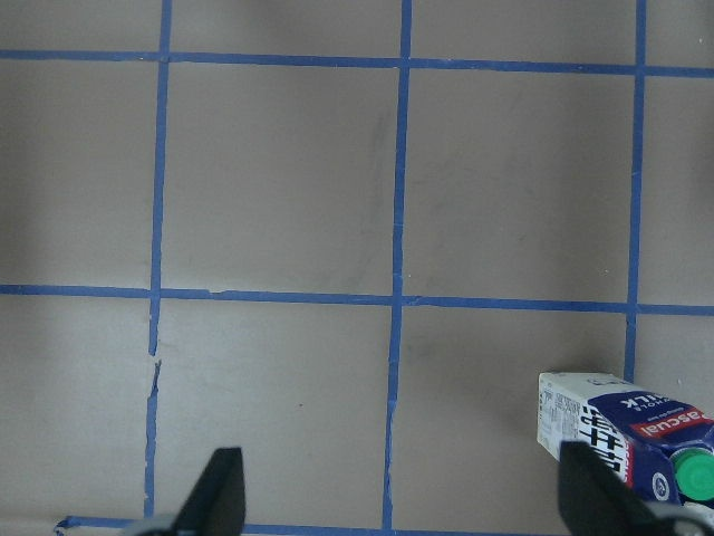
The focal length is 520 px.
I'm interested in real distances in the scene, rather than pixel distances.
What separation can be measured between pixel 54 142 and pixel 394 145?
0.34 meters

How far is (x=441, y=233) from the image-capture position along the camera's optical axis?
0.52 metres

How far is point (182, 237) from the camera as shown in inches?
20.63

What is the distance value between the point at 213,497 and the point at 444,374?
42.8 centimetres

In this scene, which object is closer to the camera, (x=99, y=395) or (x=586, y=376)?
(x=586, y=376)

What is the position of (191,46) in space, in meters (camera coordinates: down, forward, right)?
(-0.222, 0.519, -0.168)

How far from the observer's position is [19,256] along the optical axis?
52.6 centimetres

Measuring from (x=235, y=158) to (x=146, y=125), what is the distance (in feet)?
0.31

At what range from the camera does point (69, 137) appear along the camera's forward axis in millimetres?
523

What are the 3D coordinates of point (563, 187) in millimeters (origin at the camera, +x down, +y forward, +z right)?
(-81, 520, 205)

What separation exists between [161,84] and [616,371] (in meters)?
0.54

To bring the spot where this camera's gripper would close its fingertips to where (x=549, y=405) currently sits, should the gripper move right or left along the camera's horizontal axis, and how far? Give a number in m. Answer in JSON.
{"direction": "right", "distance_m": 0.169}

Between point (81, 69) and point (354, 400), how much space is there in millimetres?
432

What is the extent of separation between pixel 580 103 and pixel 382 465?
41.5 centimetres

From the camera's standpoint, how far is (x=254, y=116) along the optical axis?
1.708 feet

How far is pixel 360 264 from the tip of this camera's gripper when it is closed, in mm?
368

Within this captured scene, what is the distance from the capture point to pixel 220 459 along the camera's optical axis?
0.446ft

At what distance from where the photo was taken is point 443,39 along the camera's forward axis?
517 mm

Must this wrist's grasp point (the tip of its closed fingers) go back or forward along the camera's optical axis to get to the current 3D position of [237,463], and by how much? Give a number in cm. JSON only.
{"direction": "back", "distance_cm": 2.1}

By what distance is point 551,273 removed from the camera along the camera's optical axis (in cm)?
52.2

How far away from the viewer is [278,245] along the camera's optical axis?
0.52 meters

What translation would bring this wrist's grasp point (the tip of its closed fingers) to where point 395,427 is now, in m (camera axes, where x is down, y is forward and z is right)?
(0.103, 0.366, 0.025)

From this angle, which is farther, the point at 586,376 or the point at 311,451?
the point at 311,451

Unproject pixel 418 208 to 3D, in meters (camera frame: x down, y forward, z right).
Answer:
(-0.060, 0.521, 0.060)
